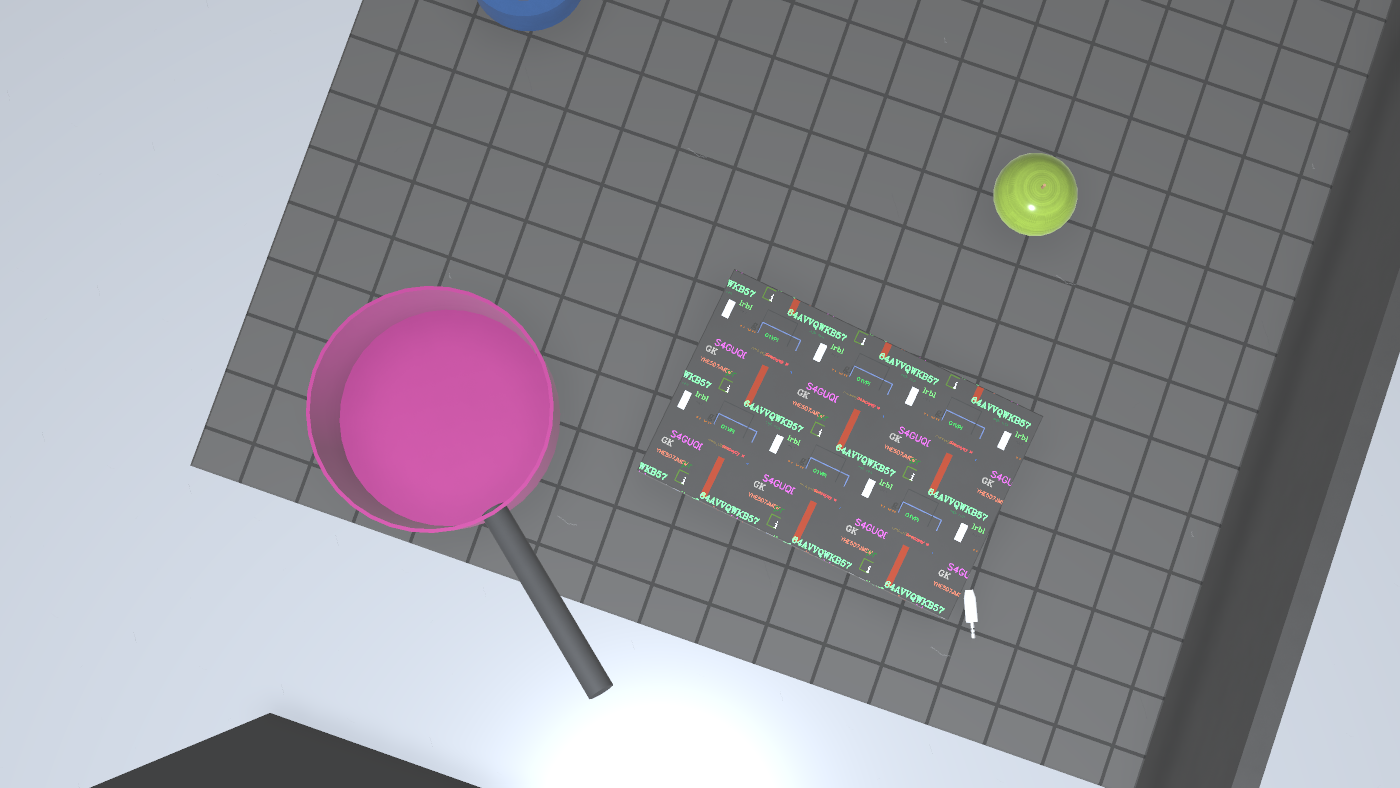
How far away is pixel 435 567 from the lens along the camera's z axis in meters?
2.432

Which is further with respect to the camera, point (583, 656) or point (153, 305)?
point (153, 305)

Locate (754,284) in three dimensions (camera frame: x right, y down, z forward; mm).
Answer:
(46, -93, 1582)

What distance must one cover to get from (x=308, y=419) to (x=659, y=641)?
998 mm

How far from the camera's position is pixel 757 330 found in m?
1.580

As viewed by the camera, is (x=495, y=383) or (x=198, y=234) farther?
(x=198, y=234)

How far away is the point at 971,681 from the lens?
1.609m

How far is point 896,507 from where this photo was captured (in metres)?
1.568

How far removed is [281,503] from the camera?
7.997 ft

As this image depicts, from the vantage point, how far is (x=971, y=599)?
5.263 feet

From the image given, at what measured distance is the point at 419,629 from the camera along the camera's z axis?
2.426 metres

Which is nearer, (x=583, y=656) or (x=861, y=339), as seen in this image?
(x=583, y=656)

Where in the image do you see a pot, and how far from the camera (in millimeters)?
(444,430), 1621 millimeters

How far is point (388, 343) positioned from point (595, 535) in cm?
24.5

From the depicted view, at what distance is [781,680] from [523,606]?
0.348m

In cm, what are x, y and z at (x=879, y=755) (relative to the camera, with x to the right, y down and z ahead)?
(23.1, 46.6, 241.4)

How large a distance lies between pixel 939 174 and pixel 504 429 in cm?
44.1

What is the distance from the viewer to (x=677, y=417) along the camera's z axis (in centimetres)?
157.4
